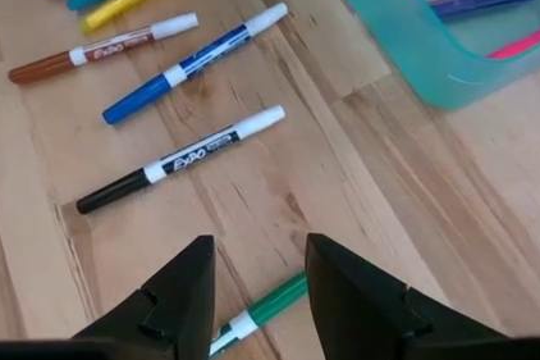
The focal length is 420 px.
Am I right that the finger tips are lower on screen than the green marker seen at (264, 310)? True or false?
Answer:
False.
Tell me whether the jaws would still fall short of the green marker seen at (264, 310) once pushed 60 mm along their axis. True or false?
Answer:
True
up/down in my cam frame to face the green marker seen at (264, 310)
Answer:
I'd say down.
